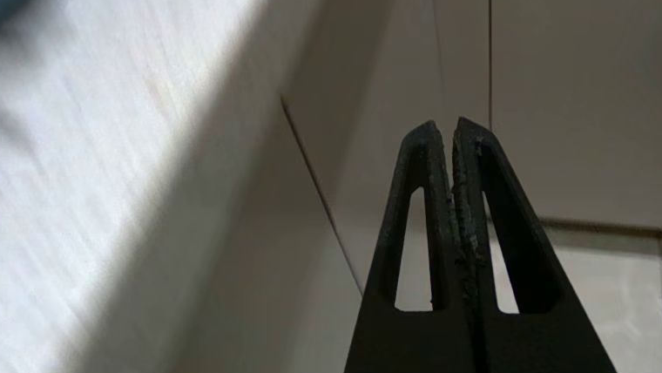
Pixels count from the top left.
Question: Please identify which of the surface at (229, 289) and the surface at (321, 44) is nearest the camera. Answer in JSON.
Answer: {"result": "surface at (229, 289)"}

Question: In three-dimensional space, how far apart are the surface at (590, 126) and the surface at (229, 289)? In centimetres, please. Answer in JSON.
Answer: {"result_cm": 65.0}

Question: Estimate depth: the surface at (352, 153). In centimetres, please. Answer in JSON.
Answer: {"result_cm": 40.3}

Question: Please tell me the depth of the surface at (303, 88) as seen from the camera. In centimetres, please. Answer in JSON.
Answer: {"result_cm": 30.2}

Question: How far is the surface at (321, 44) from the surface at (303, 88)? In centimetres, please. Answer in JSON.
Answer: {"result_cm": 3.4}

